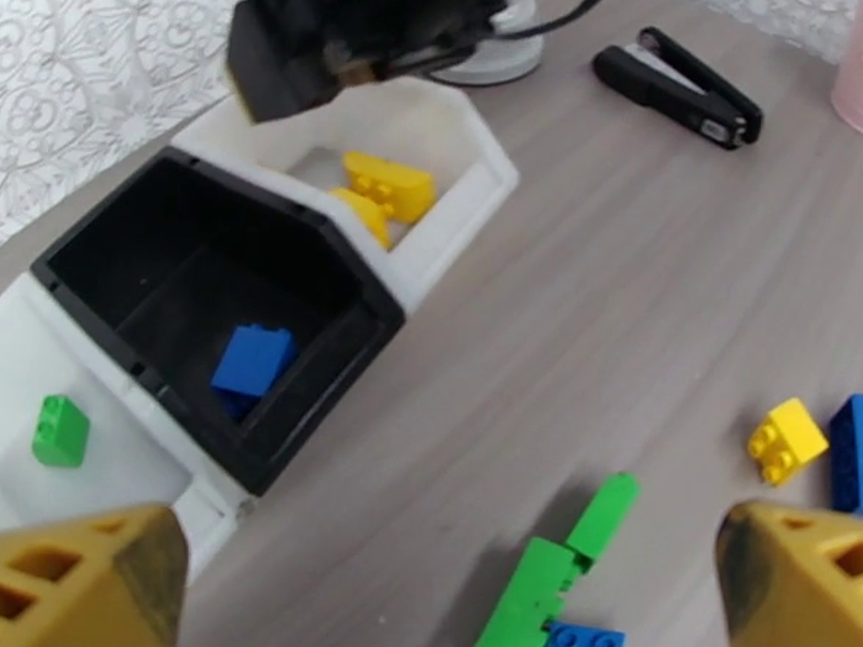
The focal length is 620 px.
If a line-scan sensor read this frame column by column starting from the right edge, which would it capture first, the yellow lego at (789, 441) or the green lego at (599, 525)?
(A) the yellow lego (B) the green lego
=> A
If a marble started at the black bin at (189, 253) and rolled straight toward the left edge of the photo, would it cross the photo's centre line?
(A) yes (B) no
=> B
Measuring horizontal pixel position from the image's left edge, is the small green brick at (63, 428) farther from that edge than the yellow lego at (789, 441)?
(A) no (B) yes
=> A
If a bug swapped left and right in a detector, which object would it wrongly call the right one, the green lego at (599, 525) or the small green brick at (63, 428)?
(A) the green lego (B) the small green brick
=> B
